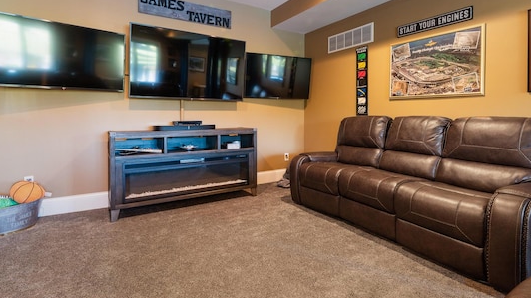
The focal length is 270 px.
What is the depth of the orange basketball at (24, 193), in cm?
254.5
